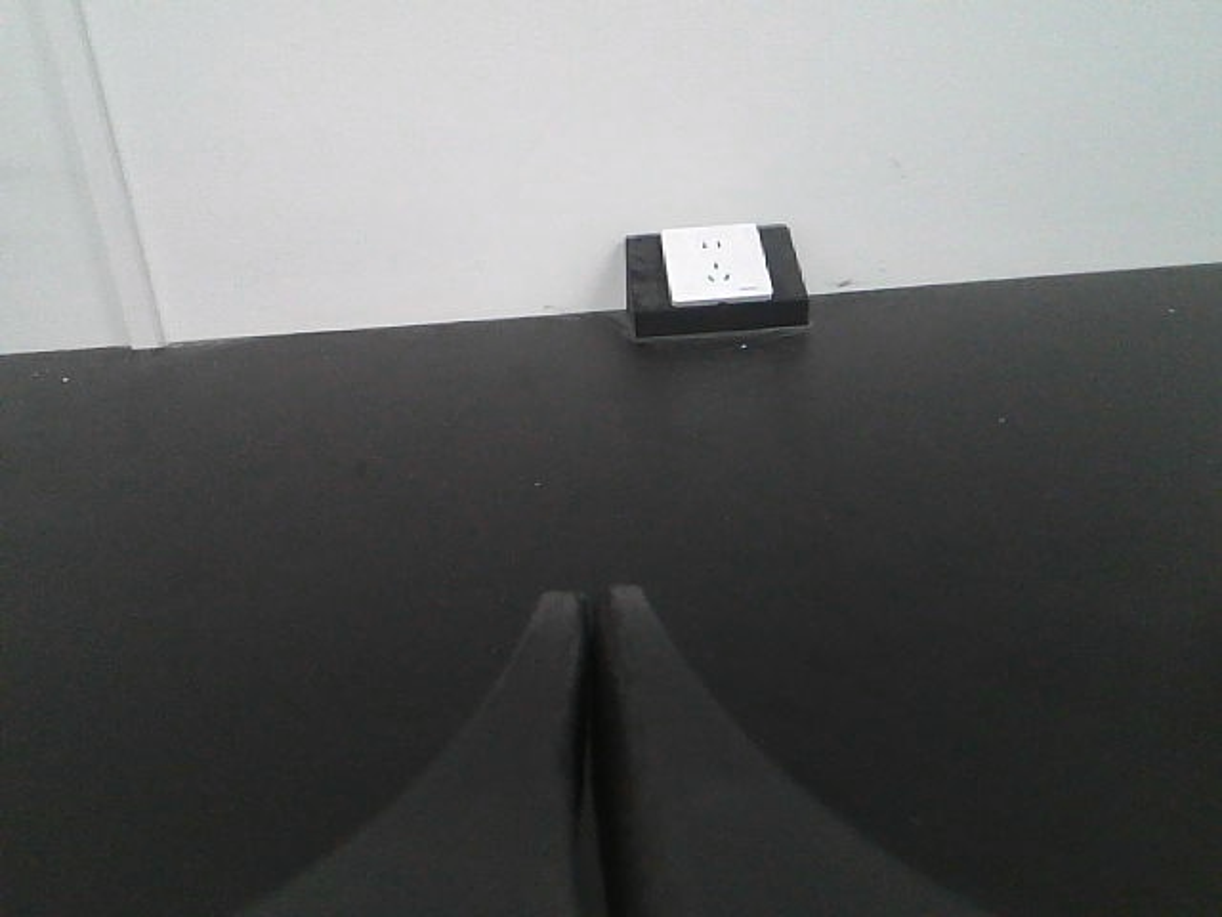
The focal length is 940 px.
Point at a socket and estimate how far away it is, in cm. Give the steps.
Location: (716, 281)
Endpoints: (665, 268), (764, 260)
Apparent size = √((764 - 665)² + (268 - 260)²) = 99 px
True size ≈ 8.4 cm
Distance from the camera = focal length × true size / apparent size = 940 × 8.4 / 99 = 79.8 cm
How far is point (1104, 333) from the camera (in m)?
0.722
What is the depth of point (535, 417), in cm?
64.4
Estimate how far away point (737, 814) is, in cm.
7.0
